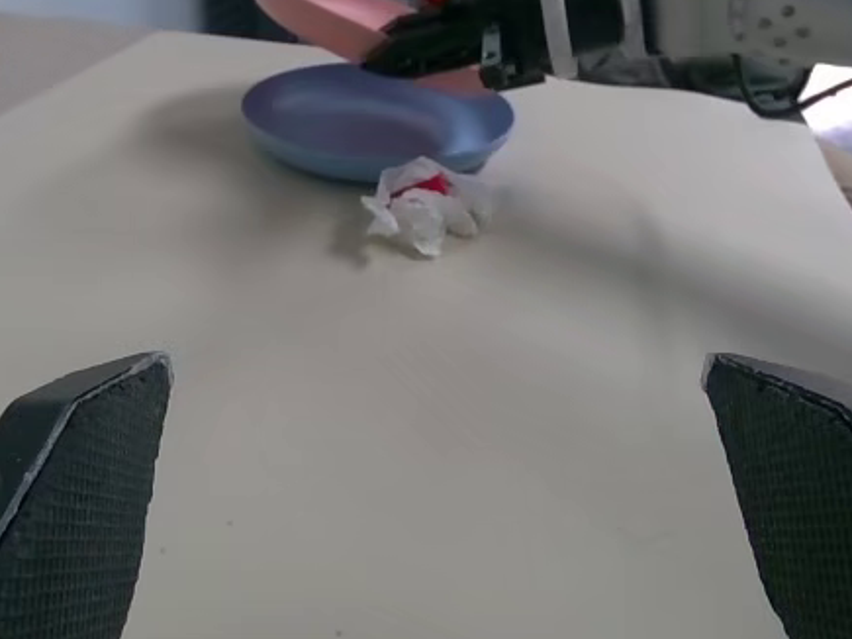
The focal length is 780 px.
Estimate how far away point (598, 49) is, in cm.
40.7
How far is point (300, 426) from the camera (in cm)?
30.4
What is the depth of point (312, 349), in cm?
34.6
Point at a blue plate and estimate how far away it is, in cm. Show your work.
Location: (380, 122)
Edge pixels: (243, 101), (492, 152)
Size in pixels = √((492 − 243)² + (152 − 101)²) = 254 px
Physical size ≈ 17.4 cm
Distance from the camera = focal length × physical size ÷ size in pixels = 780 × 17.4 ÷ 254 = 53.4 cm
